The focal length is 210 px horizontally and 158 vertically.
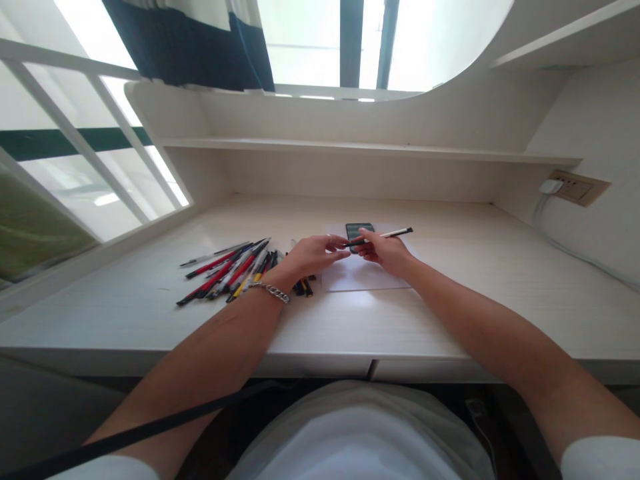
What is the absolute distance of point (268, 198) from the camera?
0.886 metres

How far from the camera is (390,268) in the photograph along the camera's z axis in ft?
1.108

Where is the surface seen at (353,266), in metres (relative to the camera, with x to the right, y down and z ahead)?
(0.069, 0.070, 0.420)

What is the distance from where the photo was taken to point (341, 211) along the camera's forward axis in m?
0.897

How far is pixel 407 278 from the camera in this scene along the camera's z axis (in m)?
0.316

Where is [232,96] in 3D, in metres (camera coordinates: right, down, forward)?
(-0.246, -0.549, 0.652)

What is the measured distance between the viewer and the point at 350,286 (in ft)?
1.197

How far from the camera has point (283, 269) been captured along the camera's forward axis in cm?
31.1

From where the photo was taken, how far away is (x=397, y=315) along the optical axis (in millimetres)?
303

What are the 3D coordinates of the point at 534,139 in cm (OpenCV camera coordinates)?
(63.9, -40.1, 51.0)

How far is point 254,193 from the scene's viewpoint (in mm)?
877

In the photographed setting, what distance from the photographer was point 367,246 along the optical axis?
0.391m
